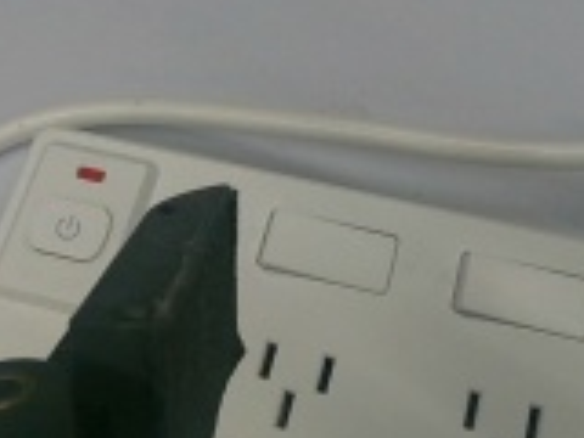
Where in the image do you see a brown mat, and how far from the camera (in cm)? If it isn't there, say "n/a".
n/a
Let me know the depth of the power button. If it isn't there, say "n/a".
18.5 centimetres
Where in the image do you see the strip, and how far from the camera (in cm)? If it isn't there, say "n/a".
<421, 363>, 16.6 centimetres
